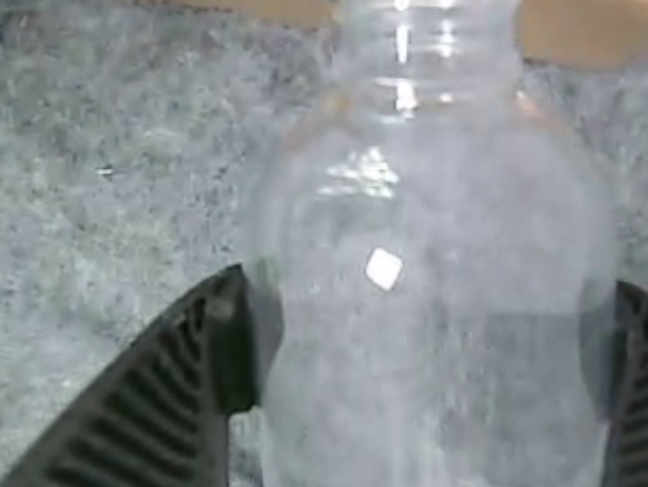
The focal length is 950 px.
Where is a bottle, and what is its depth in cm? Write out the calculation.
Location: (428, 263)
Opposite edges: (253, 299), (610, 299)
Span in the image = 610 - 253 = 357 px
Real span ≈ 4.6 cm
Depth = focal length · real span / span in the image = 950 · 4.6 / 357 = 12.2 cm
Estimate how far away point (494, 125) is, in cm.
11.8
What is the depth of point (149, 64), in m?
0.213
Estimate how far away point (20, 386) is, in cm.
19.9
